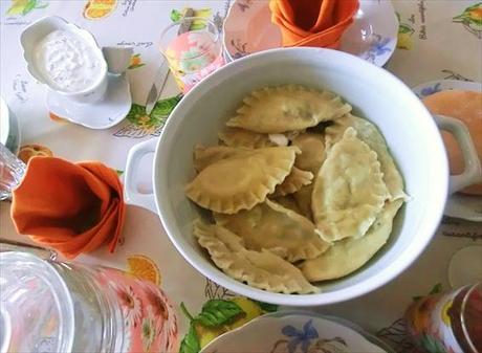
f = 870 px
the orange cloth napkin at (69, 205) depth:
31 inches.
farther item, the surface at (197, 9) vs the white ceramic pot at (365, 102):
The surface at (197, 9).
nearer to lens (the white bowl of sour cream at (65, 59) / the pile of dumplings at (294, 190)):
The pile of dumplings.
